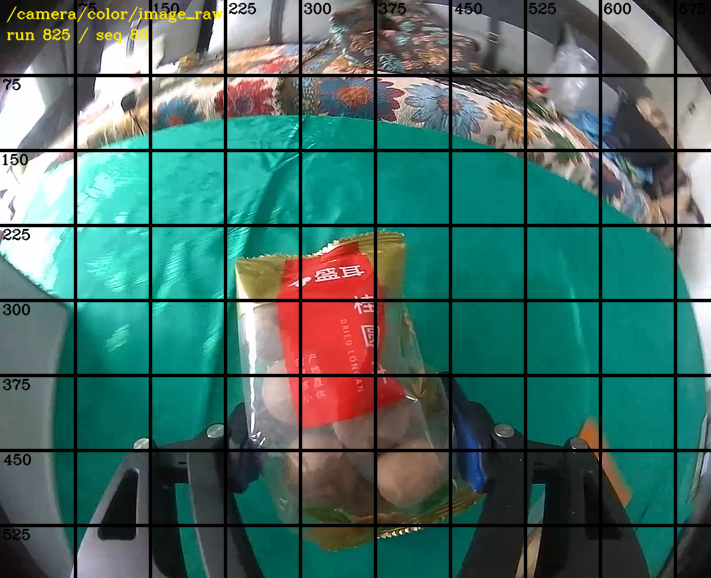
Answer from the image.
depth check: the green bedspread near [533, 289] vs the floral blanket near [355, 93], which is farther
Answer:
floral blanket
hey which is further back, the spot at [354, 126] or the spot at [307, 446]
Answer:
spot at [354, 126]
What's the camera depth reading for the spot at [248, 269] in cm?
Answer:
9.5
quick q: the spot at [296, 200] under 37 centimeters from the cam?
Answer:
yes
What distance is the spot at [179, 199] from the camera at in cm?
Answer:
17.2
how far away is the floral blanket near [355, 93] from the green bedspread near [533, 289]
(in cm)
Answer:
49.9
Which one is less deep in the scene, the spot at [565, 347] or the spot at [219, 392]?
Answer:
spot at [219, 392]
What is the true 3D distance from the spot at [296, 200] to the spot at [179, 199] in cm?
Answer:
10.1
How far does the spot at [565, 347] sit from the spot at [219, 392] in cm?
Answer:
22.0
